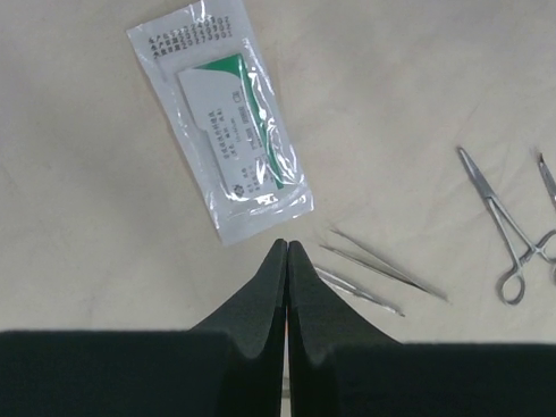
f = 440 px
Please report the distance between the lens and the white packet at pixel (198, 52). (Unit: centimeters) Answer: 23.2 centimeters.
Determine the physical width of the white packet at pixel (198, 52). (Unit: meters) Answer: 0.058 meters.
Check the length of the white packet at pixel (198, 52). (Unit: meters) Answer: 0.129 meters.
